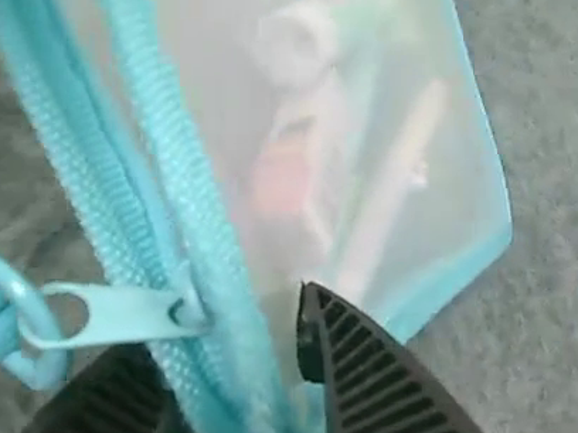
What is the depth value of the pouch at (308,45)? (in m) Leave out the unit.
0.216
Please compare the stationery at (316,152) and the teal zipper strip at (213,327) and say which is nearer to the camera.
teal zipper strip
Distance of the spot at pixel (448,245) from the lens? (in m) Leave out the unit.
0.230
